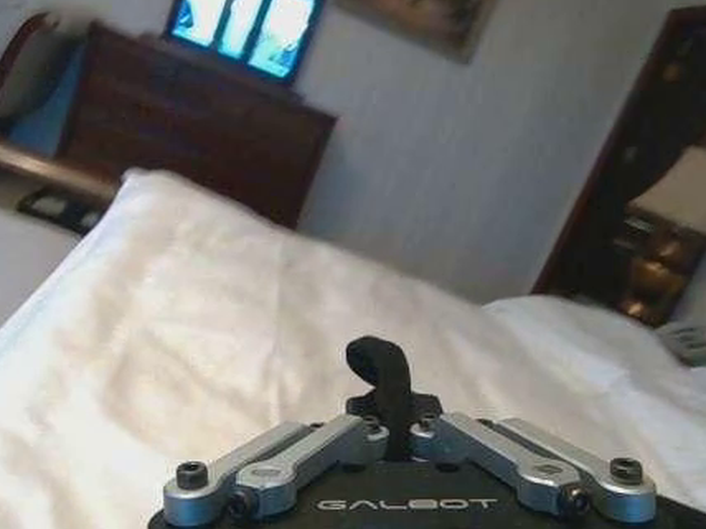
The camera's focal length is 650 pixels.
What distance separates the spot at pixel [538, 102] from the camera? I need it in meters.
Answer:
~3.65 meters.
What is the depth value of the spot at pixel [391, 45]? I need it in meters.
Answer:
~3.45 meters.
From this vantage point, how far off is the spot at pixel [258, 294]? I need it in meters.
Answer:
~1.09 meters.
Which is more close to camera, the spot at pixel [457, 152] or the spot at pixel [277, 353]?
Answer:
The spot at pixel [277, 353].
Estimate depth: the spot at pixel [225, 374]. I need it in meters.
Answer:
~0.81 meters.
camera to the spot at pixel [703, 53] distance pls
I need it in meters.
Answer:
~3.45 meters.
Now find how far the spot at pixel [225, 374] is from the spot at pixel [391, 45]. I need it in meters.
Answer:
~2.97 meters.
